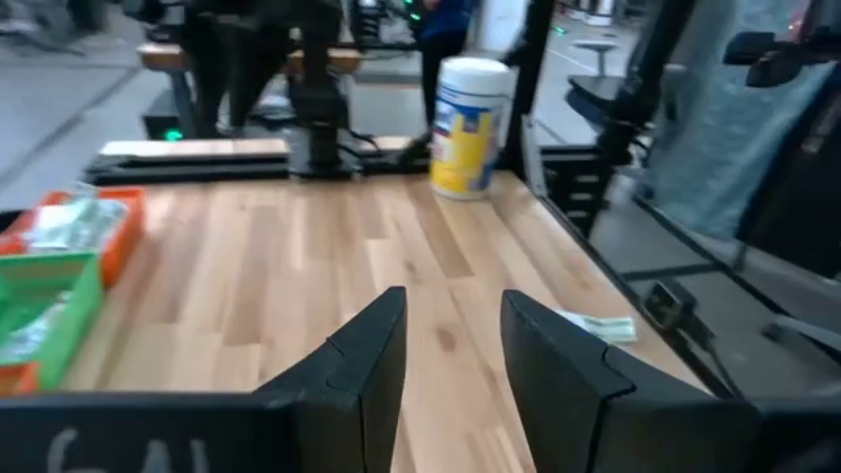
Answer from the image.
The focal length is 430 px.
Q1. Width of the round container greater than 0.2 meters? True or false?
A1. False.

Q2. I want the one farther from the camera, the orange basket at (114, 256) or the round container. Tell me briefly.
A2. Probably the round container.

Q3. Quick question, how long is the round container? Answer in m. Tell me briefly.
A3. Roughly 0.220 meters at its longest.

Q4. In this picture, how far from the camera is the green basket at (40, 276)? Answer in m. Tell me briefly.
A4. Around 0.450 meters.

